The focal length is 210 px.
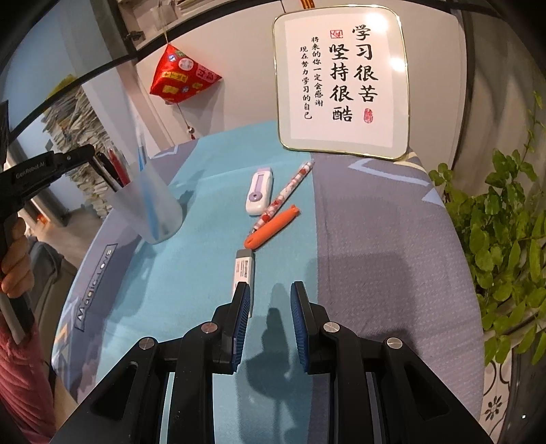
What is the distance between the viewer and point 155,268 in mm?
229

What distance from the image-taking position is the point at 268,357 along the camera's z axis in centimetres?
14.1

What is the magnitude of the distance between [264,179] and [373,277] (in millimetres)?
168

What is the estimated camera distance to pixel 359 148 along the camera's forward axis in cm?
25.4

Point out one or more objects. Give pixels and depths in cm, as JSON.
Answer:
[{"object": "eraser", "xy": [243, 270], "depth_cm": 18.6}, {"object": "tabletop", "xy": [375, 239], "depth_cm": 18.1}, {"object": "cup", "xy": [150, 208], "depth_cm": 22.1}]

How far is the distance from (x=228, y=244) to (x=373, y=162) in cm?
21.2

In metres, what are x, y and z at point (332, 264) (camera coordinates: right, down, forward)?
(0.053, 0.027, 0.178)

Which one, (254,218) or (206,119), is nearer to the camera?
(254,218)

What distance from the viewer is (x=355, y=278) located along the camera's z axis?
164 millimetres

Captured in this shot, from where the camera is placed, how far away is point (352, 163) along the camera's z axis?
0.832 feet

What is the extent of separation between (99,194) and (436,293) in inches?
67.23

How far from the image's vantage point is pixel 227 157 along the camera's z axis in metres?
0.346

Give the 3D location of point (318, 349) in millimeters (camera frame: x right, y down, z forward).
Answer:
(18, 45, 71)

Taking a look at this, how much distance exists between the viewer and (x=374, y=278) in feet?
0.520

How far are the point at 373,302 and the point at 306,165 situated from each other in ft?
0.607

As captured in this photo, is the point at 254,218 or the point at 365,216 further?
the point at 254,218

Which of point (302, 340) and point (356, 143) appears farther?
point (356, 143)

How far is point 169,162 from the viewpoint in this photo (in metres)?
0.421
